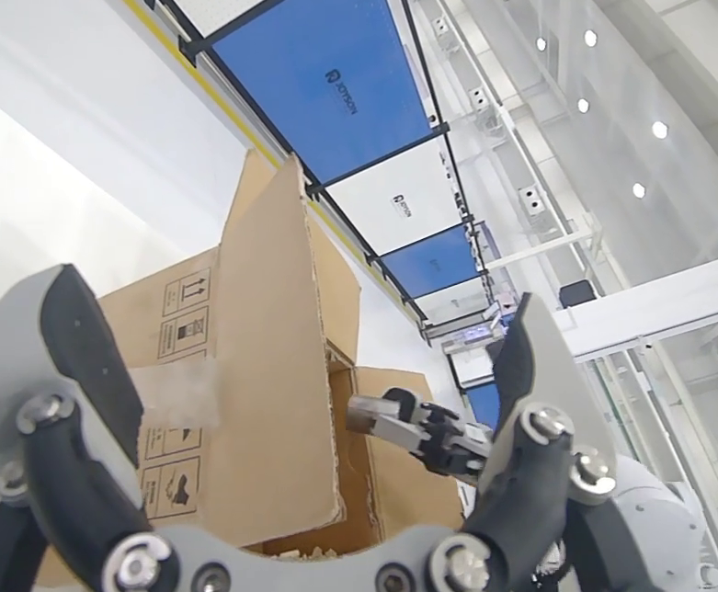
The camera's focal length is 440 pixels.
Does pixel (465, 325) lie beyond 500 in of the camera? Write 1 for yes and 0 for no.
0
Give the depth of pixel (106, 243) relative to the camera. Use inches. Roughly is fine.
18 in
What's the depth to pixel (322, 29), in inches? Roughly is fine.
89 in
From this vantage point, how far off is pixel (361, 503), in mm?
537 mm
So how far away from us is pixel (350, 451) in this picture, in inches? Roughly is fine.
22 in
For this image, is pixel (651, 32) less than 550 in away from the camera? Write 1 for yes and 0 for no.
1
